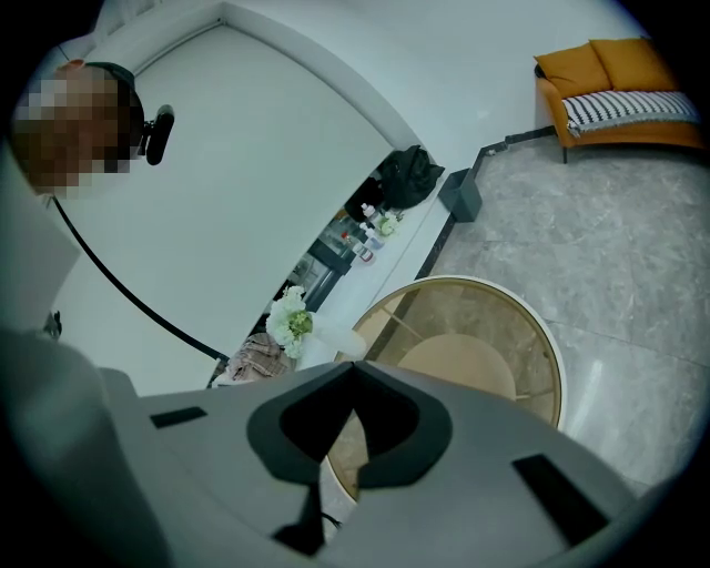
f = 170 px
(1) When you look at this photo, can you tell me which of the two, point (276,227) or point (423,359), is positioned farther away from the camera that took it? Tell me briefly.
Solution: It would be point (276,227).
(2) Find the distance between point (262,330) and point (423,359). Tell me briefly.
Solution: 921 mm
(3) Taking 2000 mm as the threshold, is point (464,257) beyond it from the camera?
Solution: No
